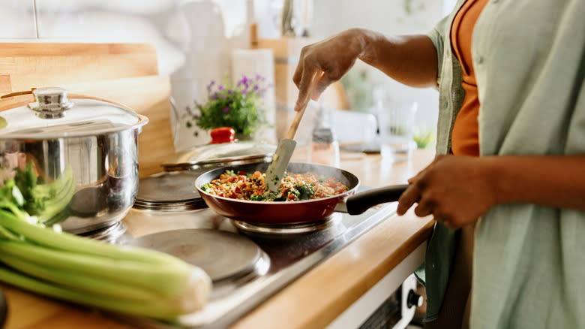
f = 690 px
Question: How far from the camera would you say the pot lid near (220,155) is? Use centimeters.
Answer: It's about 139.6cm away.

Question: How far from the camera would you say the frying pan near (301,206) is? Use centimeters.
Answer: It's about 103.8cm away.

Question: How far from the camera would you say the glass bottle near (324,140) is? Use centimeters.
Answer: It's about 154.5cm away.

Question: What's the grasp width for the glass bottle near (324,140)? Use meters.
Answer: About 0.060m.

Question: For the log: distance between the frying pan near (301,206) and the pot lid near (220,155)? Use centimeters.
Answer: ~40.0cm

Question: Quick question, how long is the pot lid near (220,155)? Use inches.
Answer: It measures roughly 9.1in.

